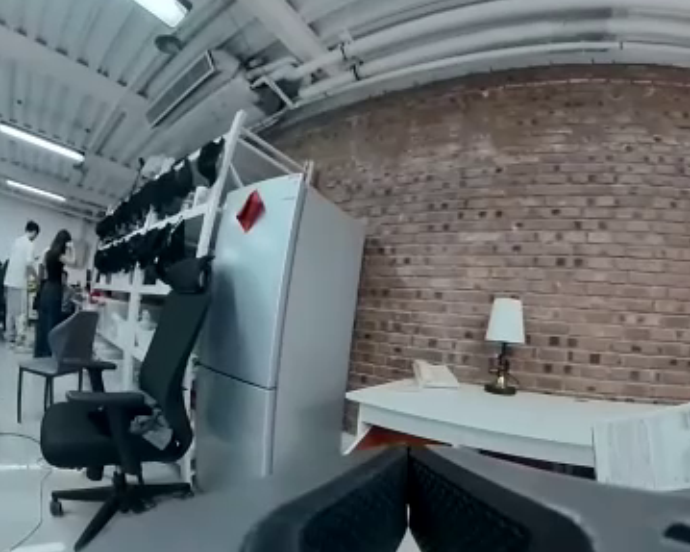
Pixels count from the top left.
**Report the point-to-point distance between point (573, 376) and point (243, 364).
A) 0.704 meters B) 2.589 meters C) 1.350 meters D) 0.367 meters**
C

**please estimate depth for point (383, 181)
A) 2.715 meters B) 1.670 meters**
B

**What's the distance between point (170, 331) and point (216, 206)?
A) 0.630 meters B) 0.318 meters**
A

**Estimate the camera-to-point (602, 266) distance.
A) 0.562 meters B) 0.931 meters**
B

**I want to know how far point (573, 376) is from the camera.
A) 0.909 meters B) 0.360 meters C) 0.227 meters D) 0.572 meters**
A

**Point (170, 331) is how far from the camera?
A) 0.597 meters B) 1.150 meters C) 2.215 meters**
B

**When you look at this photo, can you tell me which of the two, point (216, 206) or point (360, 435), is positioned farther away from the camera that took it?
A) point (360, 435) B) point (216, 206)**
B

